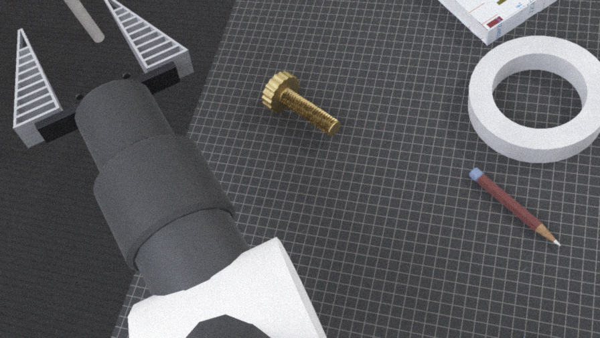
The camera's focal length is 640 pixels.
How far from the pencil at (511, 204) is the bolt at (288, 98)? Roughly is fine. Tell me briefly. Just about 213 millimeters.
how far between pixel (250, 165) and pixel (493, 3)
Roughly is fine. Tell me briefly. About 268 millimeters.
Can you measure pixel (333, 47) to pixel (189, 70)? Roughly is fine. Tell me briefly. 197 millimeters
